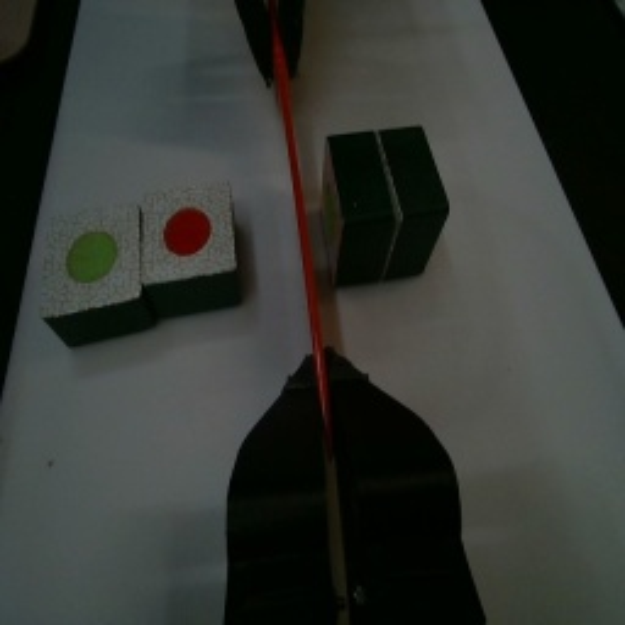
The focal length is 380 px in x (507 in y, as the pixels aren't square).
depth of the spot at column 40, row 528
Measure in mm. About 127 mm
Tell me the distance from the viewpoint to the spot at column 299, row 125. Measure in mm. About 196 mm
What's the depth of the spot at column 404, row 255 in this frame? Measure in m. About 0.151 m
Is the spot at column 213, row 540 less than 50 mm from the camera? No
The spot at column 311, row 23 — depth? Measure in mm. About 227 mm
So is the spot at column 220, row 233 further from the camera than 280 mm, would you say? No
